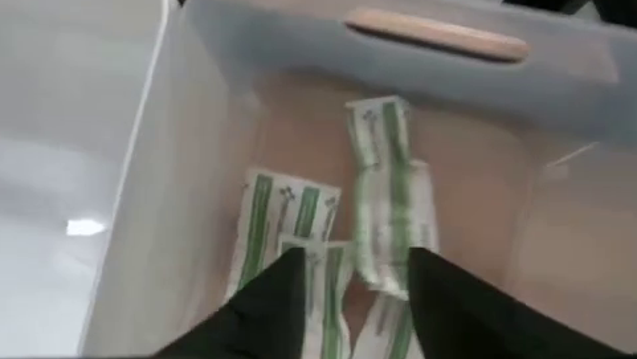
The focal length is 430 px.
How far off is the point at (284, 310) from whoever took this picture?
Approx. 74 millimetres.
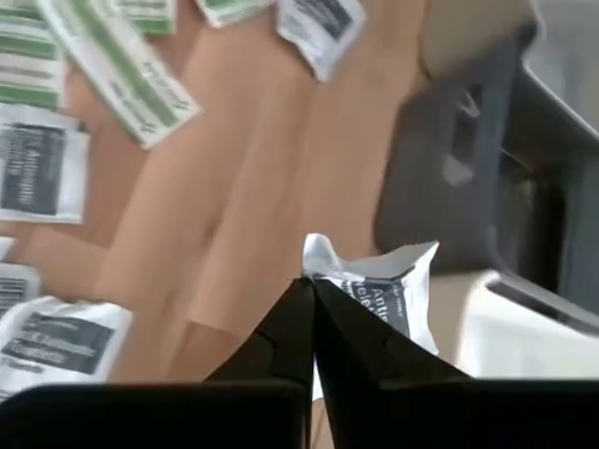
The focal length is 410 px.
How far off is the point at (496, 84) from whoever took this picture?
Approx. 199 millimetres.
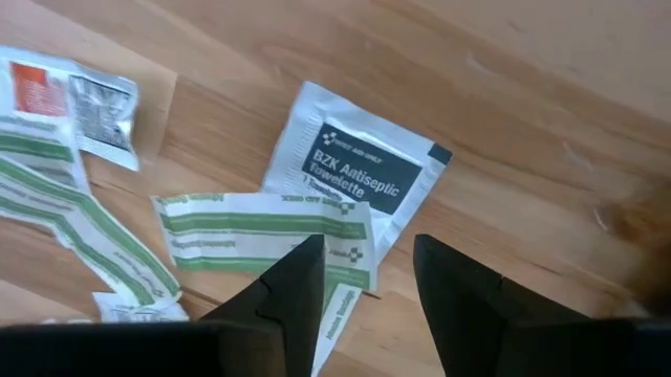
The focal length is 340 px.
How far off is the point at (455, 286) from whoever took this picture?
Approx. 76 millimetres.
